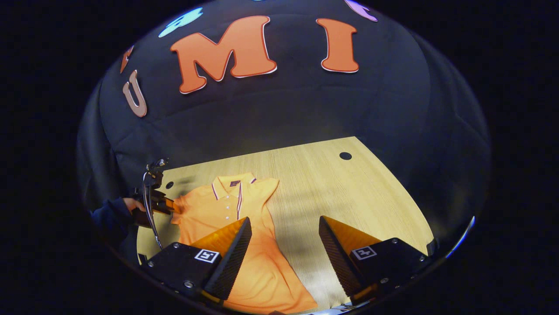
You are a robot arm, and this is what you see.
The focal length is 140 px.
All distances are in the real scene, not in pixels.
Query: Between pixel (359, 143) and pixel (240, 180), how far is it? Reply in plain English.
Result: The direct distance between pixel (240, 180) and pixel (359, 143) works out to 585 mm.
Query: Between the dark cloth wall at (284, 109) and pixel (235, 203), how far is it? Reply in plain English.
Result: The direct distance between pixel (235, 203) and the dark cloth wall at (284, 109) works out to 414 mm.
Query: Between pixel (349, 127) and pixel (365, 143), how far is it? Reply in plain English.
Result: The direct distance between pixel (365, 143) and pixel (349, 127) works out to 165 mm.
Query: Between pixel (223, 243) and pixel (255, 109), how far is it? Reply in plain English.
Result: The direct distance between pixel (255, 109) and pixel (223, 243) works out to 492 mm.
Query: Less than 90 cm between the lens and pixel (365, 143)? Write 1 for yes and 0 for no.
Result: 1
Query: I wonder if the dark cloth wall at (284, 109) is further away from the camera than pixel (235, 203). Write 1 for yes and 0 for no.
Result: 1
